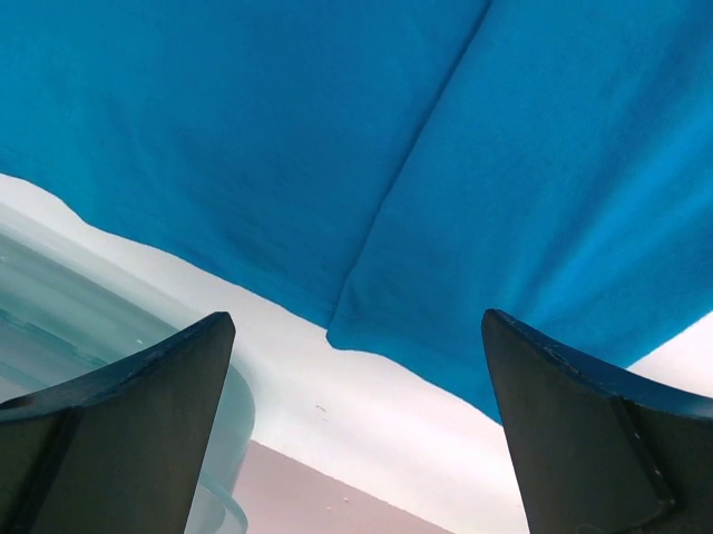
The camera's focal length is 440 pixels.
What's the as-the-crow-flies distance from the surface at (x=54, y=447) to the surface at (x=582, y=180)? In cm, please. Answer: 14.3
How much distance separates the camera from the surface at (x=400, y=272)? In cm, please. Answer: 18.1
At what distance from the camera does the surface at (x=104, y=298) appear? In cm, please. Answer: 26.3
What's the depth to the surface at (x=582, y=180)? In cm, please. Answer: 13.2
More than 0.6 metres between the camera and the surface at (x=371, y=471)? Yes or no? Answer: No
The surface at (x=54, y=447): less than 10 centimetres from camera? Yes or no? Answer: Yes
